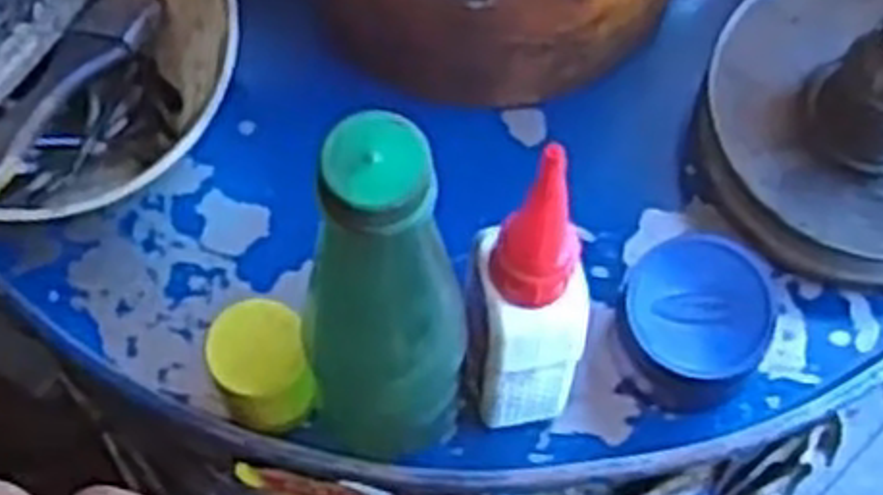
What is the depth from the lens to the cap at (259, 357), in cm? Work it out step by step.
Opposite edges: (266, 296), (266, 433)
True size parallel to the image plane ≈ 5.2 cm
Size in pixels = 433 - 296 = 137 px
Focal length ≈ 1370 px
Depth = focal length × true size / size in pixels = 1370 × 5.2 / 137 = 52.0 cm
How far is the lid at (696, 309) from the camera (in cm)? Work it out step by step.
Opposite edges: (694, 231), (694, 410)
True size parallel to the image plane ≈ 7.2 cm
Size in pixels = 410 - 231 = 179 px
Depth = focal length × true size / size in pixels = 1370 × 7.2 / 179 = 55.1 cm
